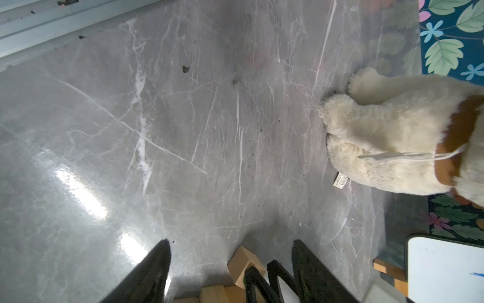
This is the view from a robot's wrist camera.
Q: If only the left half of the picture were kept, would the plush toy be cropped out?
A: yes
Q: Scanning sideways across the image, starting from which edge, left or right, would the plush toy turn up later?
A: left
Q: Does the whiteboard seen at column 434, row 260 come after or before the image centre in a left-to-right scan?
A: after
